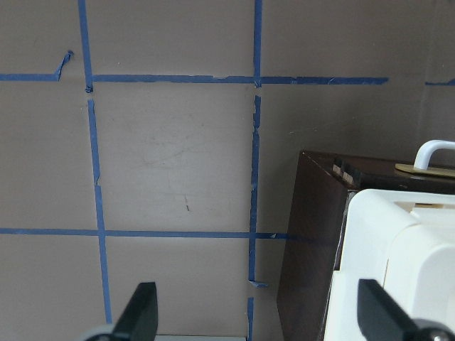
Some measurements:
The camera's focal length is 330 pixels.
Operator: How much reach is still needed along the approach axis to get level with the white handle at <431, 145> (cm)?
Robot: 18.9
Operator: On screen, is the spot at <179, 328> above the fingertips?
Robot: No.
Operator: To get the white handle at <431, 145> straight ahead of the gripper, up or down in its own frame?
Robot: up
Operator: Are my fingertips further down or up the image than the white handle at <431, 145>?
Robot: Down.
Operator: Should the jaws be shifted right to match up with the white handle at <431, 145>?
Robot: Yes.
